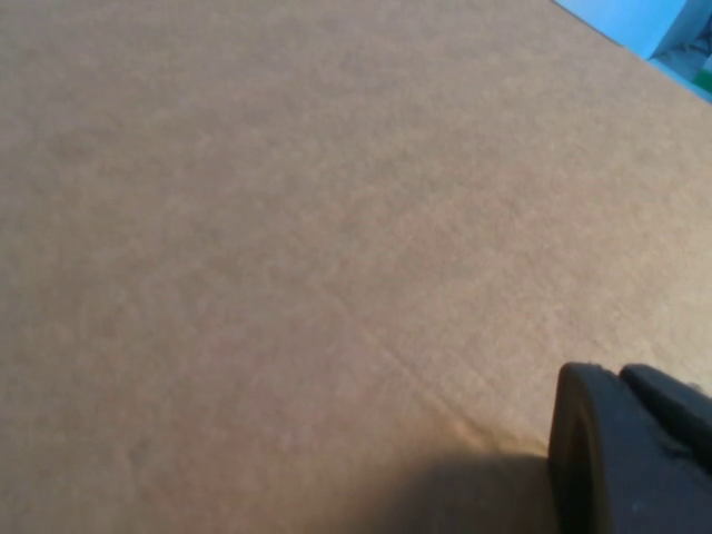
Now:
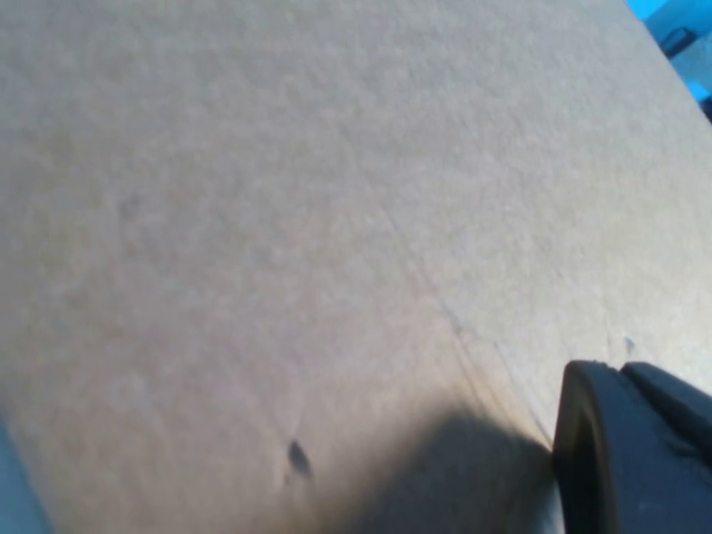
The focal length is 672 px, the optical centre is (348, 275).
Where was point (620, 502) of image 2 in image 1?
on the gripper
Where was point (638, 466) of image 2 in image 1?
on the gripper
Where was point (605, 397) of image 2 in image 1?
on the gripper
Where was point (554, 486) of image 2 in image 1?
on the gripper
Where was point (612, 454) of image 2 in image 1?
on the gripper
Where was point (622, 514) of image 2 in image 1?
on the gripper
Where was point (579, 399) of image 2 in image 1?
on the gripper
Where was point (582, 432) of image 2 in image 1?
on the gripper
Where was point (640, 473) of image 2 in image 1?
on the gripper
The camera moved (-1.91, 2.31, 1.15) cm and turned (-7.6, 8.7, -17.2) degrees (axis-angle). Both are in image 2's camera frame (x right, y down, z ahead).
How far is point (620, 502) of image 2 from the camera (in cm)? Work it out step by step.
Same point in image 1: it moves with the camera, so can't triangulate
Estimated depth ≈ 7.3 cm
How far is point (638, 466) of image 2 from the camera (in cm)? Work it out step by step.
Same point in image 1: it moves with the camera, so can't triangulate
Estimated depth ≈ 8.1 cm
